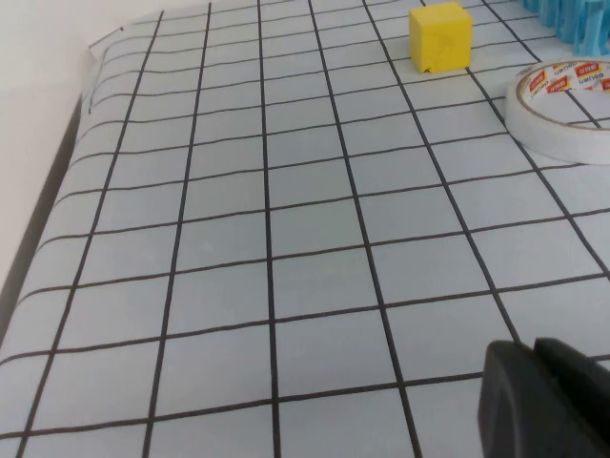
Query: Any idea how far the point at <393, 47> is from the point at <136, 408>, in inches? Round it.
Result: Approximately 14 in.
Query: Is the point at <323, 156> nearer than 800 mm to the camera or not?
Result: yes
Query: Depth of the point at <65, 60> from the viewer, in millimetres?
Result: That's 645 mm.
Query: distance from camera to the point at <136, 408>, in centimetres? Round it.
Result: It's roughly 23 cm from the lens.
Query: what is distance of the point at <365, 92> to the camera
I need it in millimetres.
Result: Roughly 424 mm.
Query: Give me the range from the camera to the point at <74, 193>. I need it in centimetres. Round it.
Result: Depth: 36 cm.
